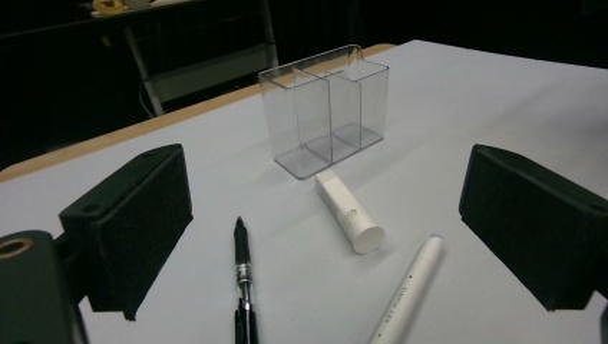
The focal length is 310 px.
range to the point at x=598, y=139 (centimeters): 33.4
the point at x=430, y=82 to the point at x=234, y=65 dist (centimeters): 157.5
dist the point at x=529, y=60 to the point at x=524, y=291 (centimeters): 49.1
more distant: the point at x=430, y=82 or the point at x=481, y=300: point at x=430, y=82
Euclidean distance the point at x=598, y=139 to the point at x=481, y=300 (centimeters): 27.0
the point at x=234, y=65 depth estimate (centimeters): 186.2
